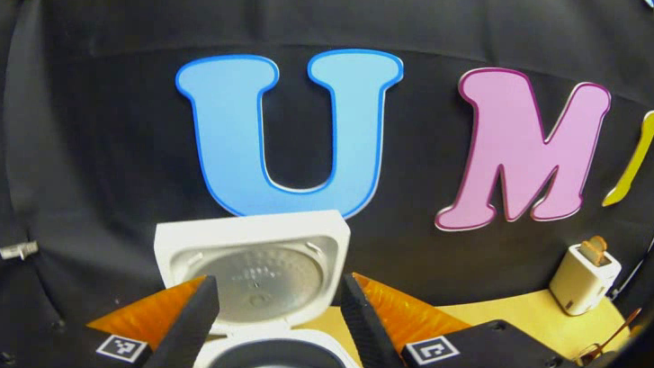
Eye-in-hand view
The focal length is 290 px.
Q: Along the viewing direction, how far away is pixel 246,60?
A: 362 mm
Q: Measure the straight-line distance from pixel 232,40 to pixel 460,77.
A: 335 mm
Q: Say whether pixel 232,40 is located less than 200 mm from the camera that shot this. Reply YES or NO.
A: NO
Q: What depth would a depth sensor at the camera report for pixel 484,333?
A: 78 mm
